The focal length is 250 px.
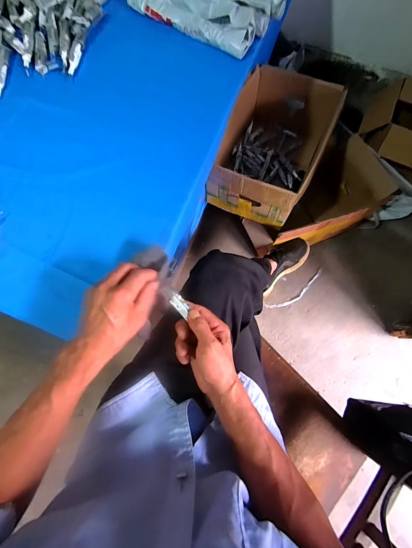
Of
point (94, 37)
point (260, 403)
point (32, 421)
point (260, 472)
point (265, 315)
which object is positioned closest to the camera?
point (32, 421)

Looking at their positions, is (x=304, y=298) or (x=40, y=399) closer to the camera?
(x=40, y=399)

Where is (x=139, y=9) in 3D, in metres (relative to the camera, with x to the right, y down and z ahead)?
(-0.133, -0.532, 0.503)

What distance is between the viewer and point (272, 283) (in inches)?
33.06

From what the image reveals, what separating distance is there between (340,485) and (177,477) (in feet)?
1.406

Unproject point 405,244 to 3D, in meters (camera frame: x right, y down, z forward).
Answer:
(0.843, -0.124, 1.056)

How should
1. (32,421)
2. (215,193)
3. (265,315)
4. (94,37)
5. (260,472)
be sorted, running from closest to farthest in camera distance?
1. (32,421)
2. (260,472)
3. (94,37)
4. (215,193)
5. (265,315)

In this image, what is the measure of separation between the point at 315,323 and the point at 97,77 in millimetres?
1012

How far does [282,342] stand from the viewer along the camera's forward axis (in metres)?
0.986

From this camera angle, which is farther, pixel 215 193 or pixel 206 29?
pixel 215 193

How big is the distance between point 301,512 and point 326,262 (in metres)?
0.909

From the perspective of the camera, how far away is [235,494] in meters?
0.273

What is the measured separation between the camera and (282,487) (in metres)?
0.301

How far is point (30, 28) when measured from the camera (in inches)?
19.37

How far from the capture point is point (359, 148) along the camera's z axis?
871mm

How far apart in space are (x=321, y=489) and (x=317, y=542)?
0.322m

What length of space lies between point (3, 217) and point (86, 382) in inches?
12.83

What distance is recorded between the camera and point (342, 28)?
0.869m

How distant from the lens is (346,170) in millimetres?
985

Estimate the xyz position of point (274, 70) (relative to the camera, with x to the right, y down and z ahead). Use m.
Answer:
(0.227, -0.681, 0.836)

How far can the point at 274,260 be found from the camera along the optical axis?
0.802m

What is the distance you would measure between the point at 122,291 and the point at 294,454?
20.43 inches

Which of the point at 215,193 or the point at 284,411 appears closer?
the point at 284,411
